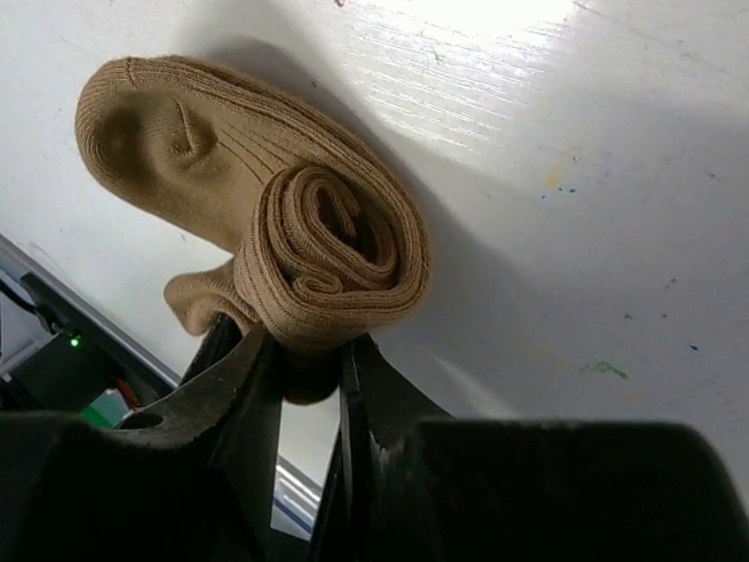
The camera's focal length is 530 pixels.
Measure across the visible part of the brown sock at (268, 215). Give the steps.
Real span ~ 8.0 cm
Endpoints: (173, 56), (344, 341)
Span in the image = sqrt((344 - 173)**2 + (341 - 56)**2) = 332 px
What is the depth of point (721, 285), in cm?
9.4
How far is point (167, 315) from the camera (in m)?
0.30
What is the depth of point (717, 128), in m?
0.08
